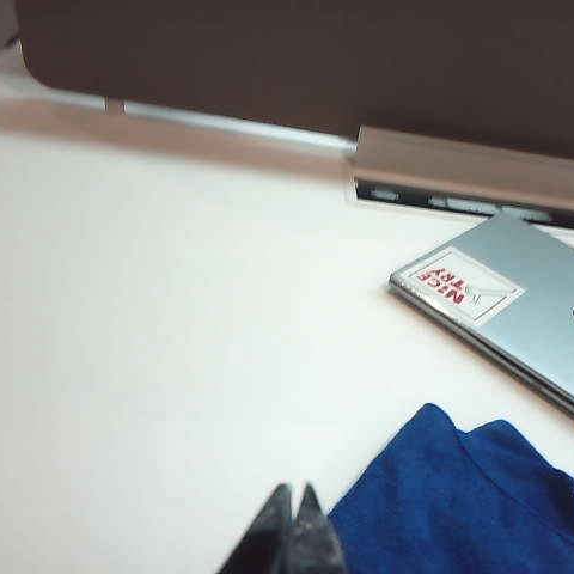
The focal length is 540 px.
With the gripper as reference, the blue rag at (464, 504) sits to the right.
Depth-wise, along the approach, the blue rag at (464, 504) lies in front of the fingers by 0.164 meters.
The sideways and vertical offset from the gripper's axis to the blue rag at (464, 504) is 0.079 meters to the right and 0.198 meters down.
